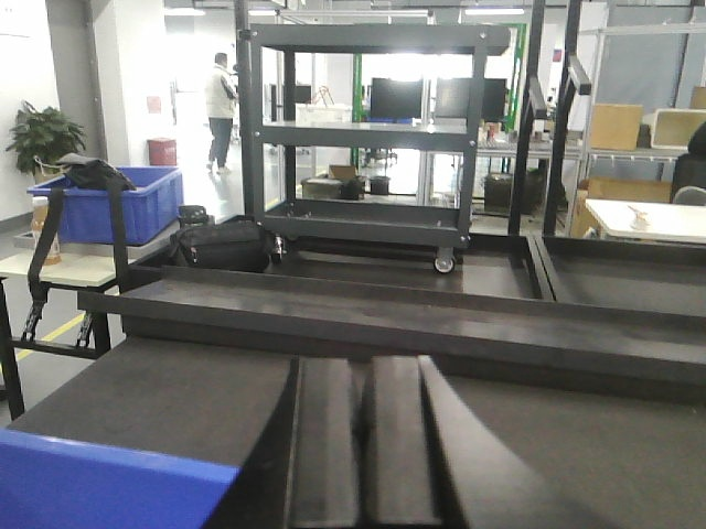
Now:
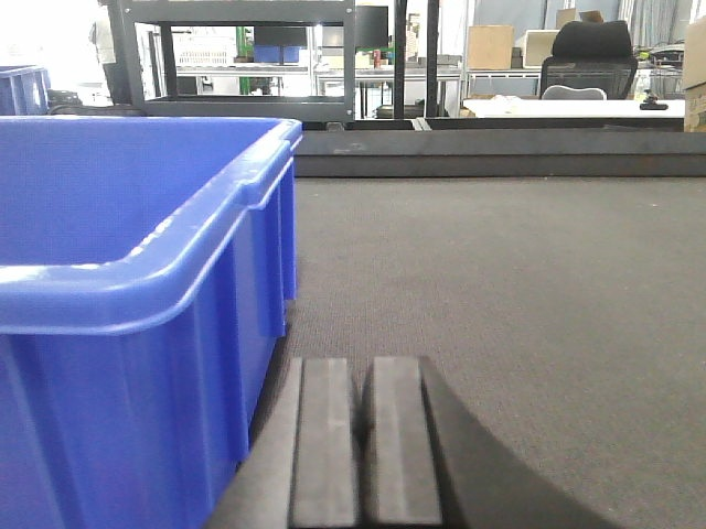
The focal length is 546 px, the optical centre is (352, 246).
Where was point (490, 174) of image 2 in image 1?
[627, 395]
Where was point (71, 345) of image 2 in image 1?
out of view
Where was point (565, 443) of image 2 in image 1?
out of view
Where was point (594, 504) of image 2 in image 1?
out of view
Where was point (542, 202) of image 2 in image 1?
[693, 468]
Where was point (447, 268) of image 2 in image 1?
out of view
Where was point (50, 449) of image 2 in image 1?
out of view
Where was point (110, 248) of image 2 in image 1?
out of view
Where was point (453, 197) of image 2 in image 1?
[586, 440]
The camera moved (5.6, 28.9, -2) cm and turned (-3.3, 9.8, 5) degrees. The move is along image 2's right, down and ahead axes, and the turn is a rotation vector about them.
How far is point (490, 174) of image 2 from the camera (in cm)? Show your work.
In image 1: (627, 395)
Lens distortion: small
Corrected for the turn = (627, 395) rotated by (3.3, -9.8, -5) degrees = (525, 334)
Shift in y = 334 - 174 = 160 px
Pixels from centre = 334 - 246 = 88 px
Depth = (focal length * move down - pixels from centre * move ahead) / shift = (546 * 28.9 - 88 * (-2)) / 160 = (15779.4 - (-176)) / 160 = 15955.4 / 160 = 99.7 cm
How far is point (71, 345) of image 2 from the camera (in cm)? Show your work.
In image 1: out of view, so can't triangulate
Depth by eye ≈ 17.1 cm
